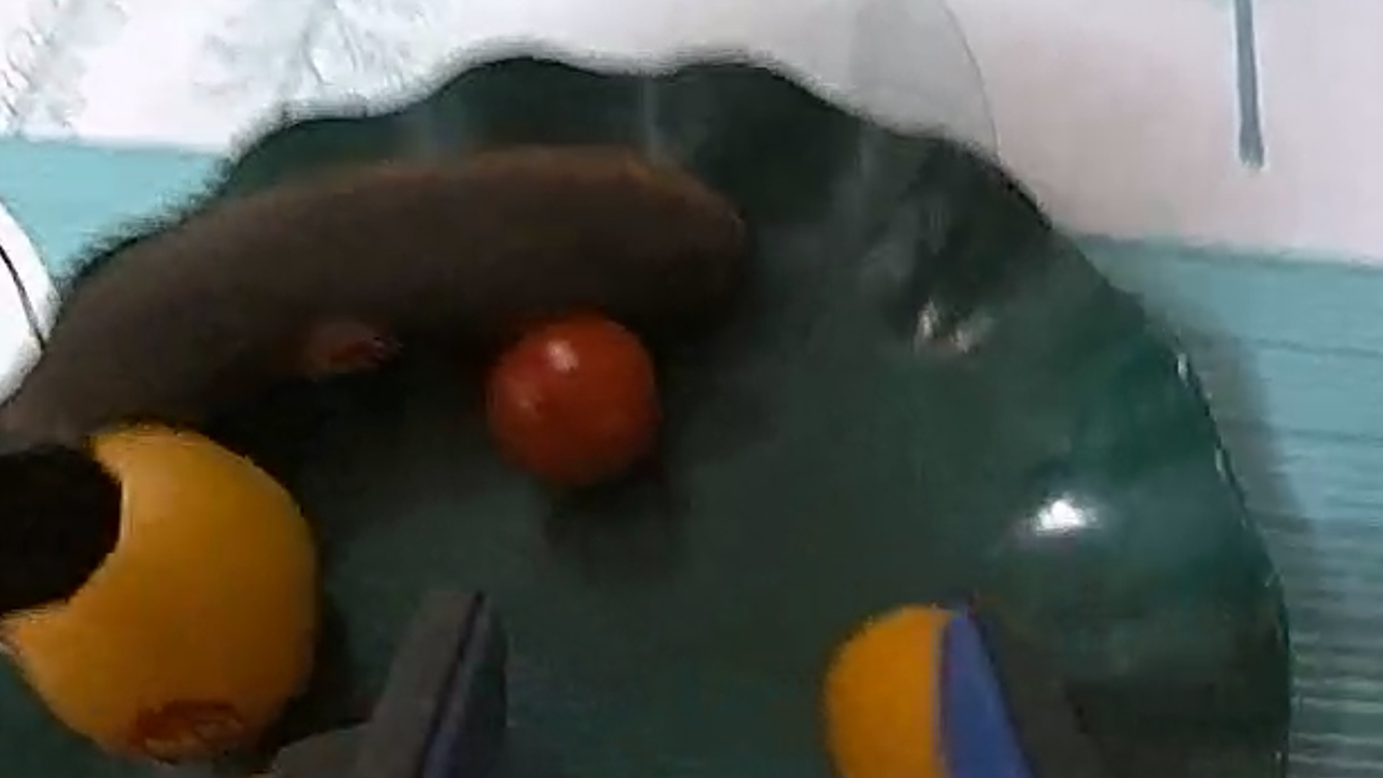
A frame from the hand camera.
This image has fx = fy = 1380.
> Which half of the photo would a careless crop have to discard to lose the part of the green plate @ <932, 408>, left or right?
Right
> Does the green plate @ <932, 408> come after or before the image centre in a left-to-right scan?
After
